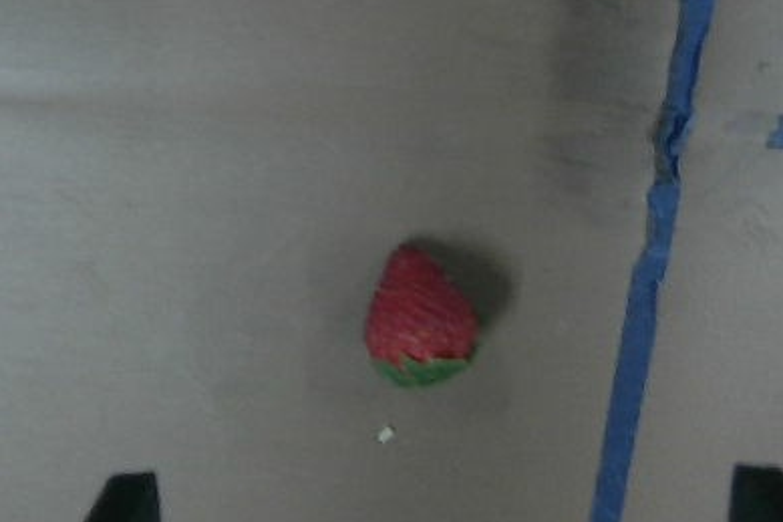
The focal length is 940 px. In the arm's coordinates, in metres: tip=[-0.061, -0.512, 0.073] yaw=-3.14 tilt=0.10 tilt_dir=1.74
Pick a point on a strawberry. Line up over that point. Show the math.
Strawberry: pixel (421, 325)
Going straight down, the gripper lands at: (416, 337)
Error right in the image ≈ 0.001 m
Error up in the image ≈ 0.003 m
Image right, in the arm's axes = (cos(yaw), sin(yaw)) = (cos(-3.14), sin(-3.14)) = (-1.000, -0.002)
Image up, in the arm's axes = (-sin(yaw), cos(yaw)) = (0.002, -1.000)
Move = error right * image right + error up * image up = 0.001 * (-1.000, -0.002) + 0.003 * (0.002, -1.000) = (-0.001, -0.003) m
New position = tip + move = (-0.061, -0.512) + (-0.001, -0.003) = (-0.062, -0.515) m
Distance to move = sqrt((-0.001)^2 + (-0.003)^2) = 0.003 m
Lined up before the move (within 0.02 m)? 0.003 < 0.02, so yes
